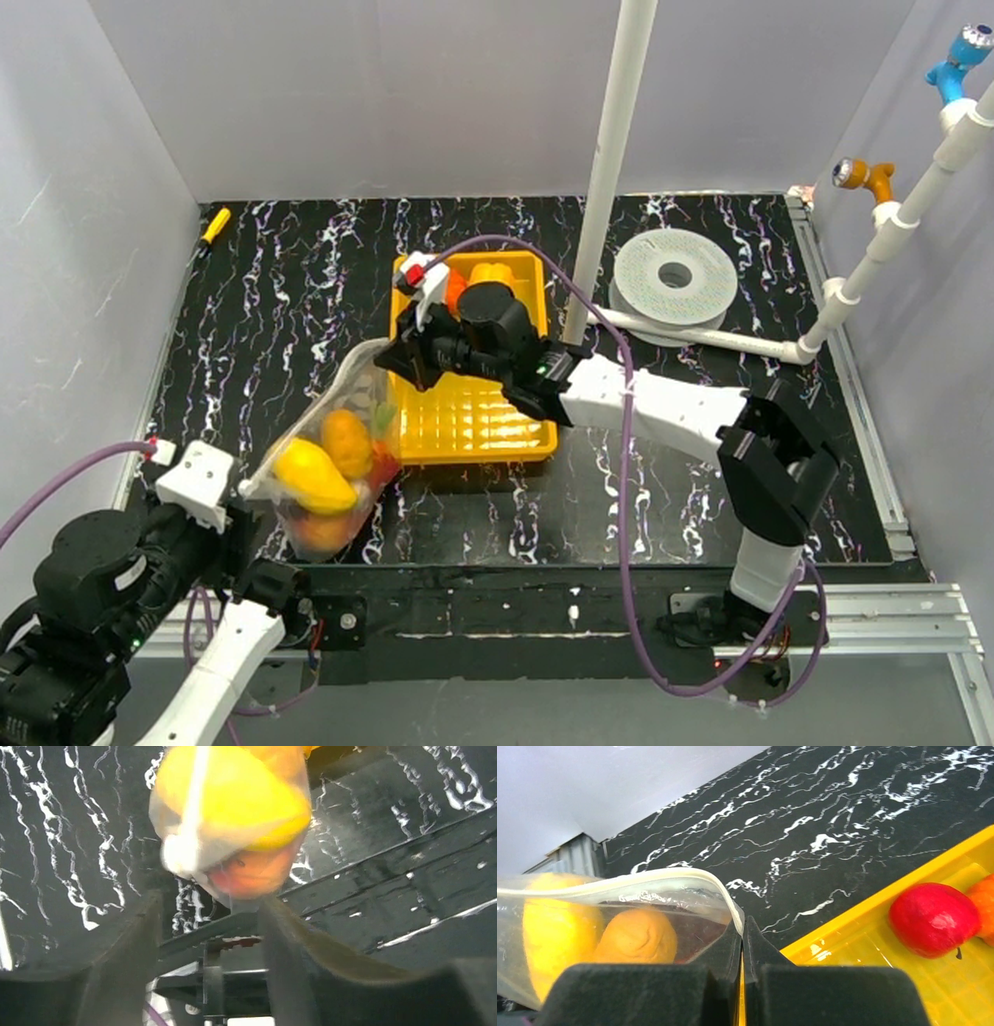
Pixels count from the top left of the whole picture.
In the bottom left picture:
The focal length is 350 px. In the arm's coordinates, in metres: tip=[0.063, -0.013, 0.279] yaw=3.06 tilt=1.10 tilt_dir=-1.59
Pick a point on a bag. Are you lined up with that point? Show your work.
Bag: pixel (233, 794)
Where the gripper would land, going straight down: (239, 919)
Error right in the picture ~ 0.008 m
Error up in the picture ~ 0.074 m
Picture right, in the arm's axes = (cos(yaw), sin(yaw)) = (cos(3.06), sin(3.06)) = (-0.997, 0.082)
Picture up, in the arm's axes = (-sin(yaw), cos(yaw)) = (-0.082, -0.997)
Move = error right * picture right + error up * picture up = 0.008 * (-0.997, 0.082) + 0.074 * (-0.082, -0.997) = (-0.014, -0.073) m
Target = tip + move = (0.063, -0.013) + (-0.014, -0.073) = (0.049, -0.086) m
Length of the move = sqrt((-0.014)**2 + (-0.073)**2) = 0.074 m
Lined up (within 0.02 m)? 0.074 >= 0.02, so no
